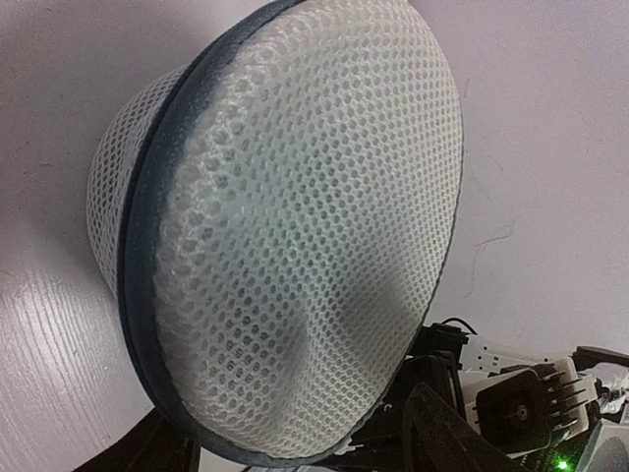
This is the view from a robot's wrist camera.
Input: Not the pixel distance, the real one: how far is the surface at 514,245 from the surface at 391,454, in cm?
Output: 64.6 centimetres.
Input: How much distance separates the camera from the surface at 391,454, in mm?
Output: 135 millimetres.
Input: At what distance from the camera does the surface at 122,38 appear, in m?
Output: 0.147 metres.
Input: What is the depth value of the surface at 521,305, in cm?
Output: 64.3 centimetres.
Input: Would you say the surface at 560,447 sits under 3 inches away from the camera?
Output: No.
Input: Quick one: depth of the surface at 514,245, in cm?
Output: 63.0 centimetres.
